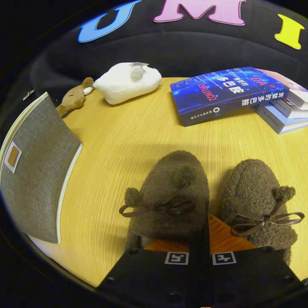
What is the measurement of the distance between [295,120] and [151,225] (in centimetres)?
36.8

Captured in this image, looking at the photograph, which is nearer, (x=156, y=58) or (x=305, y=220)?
(x=305, y=220)

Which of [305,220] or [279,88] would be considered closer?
[305,220]

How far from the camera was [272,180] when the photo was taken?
0.370 feet

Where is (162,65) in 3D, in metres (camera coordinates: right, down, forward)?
(-0.004, -0.440, 0.502)

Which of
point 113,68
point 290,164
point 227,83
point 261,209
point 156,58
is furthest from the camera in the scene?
point 156,58

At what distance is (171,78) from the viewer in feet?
1.59

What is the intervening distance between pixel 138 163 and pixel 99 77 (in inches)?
26.38

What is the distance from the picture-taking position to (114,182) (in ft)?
0.77

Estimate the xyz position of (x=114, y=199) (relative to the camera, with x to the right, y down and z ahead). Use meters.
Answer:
(-0.070, 0.081, 0.215)

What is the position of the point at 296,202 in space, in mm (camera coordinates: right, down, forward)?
(219, 92, 123)

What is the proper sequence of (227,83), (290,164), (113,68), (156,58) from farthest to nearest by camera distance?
(156,58) > (113,68) > (227,83) > (290,164)

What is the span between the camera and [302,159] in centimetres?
16.3

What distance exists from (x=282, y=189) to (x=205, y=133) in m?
0.19

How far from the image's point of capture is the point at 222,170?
0.658 ft

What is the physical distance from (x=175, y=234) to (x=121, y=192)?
0.14 meters

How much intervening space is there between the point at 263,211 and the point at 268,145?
0.19 meters

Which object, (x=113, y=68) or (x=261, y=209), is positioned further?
(x=113, y=68)

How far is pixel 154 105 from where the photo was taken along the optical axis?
35.7cm

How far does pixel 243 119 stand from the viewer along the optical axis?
10.38 inches

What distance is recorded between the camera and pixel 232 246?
0.219ft

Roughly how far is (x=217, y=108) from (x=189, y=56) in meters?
0.41

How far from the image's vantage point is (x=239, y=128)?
9.82 inches
